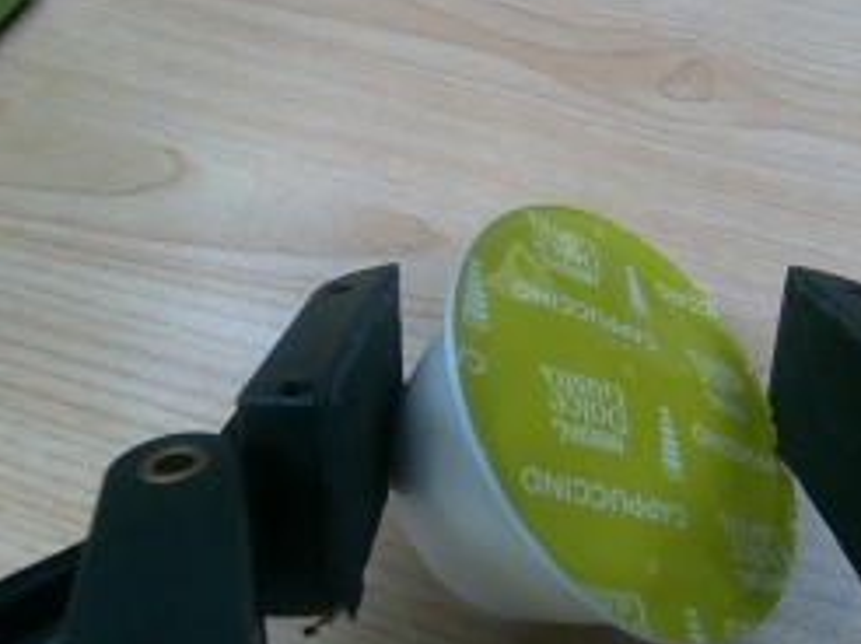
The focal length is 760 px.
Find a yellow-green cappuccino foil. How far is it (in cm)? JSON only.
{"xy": [621, 414], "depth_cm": 8.2}
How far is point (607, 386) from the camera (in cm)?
8.3
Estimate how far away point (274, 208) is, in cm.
14.1
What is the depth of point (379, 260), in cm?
13.7
